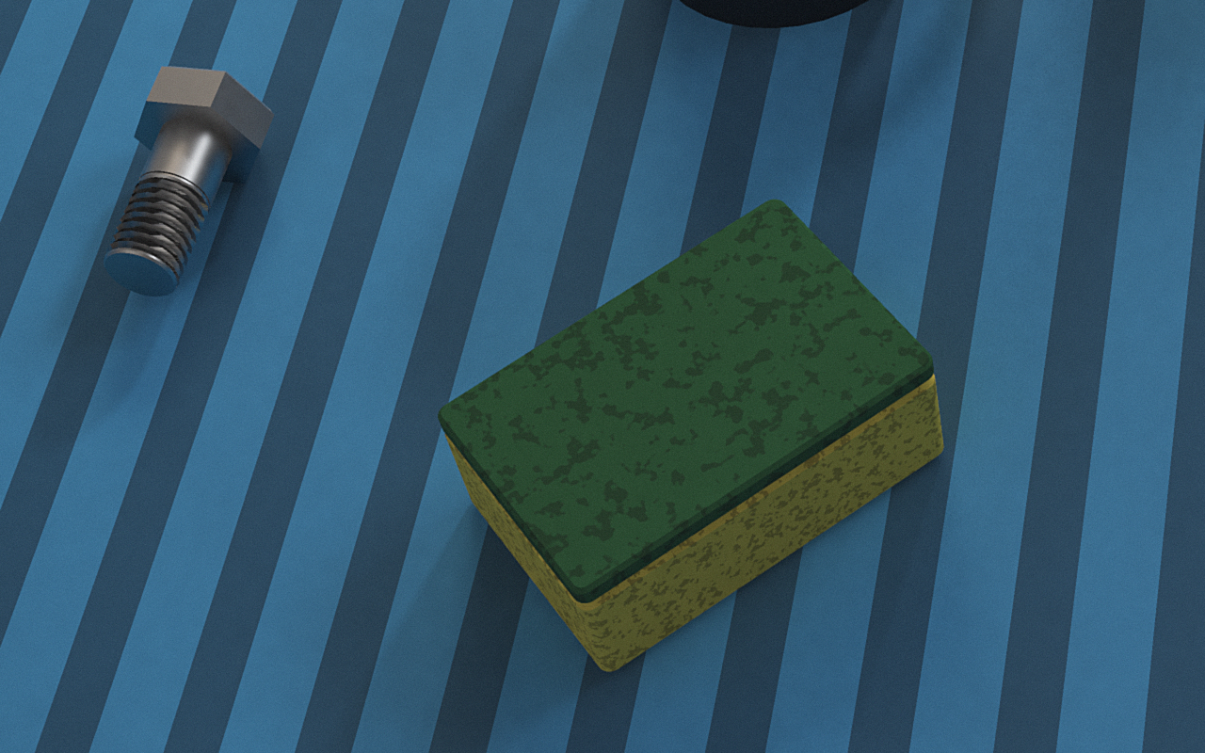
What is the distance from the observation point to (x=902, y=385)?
57.5 centimetres

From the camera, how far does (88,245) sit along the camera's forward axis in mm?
689

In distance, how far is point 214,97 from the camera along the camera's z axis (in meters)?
0.669

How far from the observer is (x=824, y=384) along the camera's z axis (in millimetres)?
578

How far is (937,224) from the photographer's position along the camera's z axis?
2.115ft

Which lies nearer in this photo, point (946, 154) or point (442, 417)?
point (442, 417)

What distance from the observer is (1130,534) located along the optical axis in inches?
23.08

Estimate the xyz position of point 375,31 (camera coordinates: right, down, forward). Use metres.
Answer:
(-0.062, -0.094, 0.715)

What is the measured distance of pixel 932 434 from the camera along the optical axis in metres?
0.596

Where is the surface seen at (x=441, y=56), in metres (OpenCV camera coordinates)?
(-0.043, -0.086, 0.706)

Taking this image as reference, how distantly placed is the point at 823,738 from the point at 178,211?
0.707ft

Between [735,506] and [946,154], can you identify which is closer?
[735,506]

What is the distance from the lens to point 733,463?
0.570 metres

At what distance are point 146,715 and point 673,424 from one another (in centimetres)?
14.0

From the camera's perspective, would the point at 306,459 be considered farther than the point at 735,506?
Yes

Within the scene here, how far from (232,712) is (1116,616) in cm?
19.9

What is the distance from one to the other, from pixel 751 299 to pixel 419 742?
0.406 feet

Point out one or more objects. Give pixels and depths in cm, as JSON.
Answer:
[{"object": "bolt", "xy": [183, 171], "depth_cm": 66.6}]
